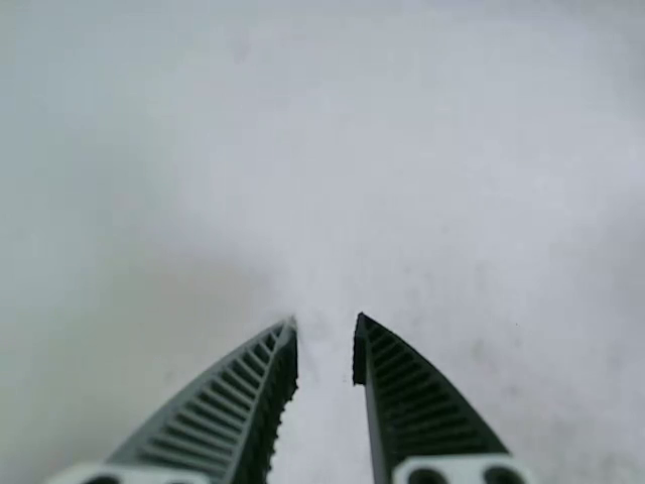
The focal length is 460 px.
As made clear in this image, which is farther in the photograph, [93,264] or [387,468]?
[93,264]

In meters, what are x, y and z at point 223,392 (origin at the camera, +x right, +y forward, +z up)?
(-0.019, 0.097, -0.033)

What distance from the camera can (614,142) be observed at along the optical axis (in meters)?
0.224

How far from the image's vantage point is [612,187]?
8.49 inches

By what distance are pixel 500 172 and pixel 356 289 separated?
0.090 m

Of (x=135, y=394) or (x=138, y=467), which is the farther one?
(x=135, y=394)

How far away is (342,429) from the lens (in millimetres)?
182

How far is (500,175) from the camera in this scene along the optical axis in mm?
217

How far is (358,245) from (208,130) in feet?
0.305

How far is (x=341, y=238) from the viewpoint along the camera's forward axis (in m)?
0.207

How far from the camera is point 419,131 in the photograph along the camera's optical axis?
0.738 feet

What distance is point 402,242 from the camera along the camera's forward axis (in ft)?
0.677

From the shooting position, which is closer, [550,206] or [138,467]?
[138,467]

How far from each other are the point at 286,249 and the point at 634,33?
0.229 meters

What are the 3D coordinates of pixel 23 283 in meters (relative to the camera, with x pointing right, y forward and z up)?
(-0.126, 0.201, -0.021)

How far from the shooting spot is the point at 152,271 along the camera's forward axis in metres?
0.202

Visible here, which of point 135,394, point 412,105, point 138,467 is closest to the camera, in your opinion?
point 138,467

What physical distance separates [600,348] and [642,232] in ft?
0.194

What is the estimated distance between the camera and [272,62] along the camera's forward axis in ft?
0.784

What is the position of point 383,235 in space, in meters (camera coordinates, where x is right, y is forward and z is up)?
(0.032, 0.207, 0.000)

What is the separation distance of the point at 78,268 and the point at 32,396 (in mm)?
54

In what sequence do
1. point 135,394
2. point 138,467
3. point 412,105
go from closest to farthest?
point 138,467
point 135,394
point 412,105

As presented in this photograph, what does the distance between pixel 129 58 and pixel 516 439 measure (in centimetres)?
25.2
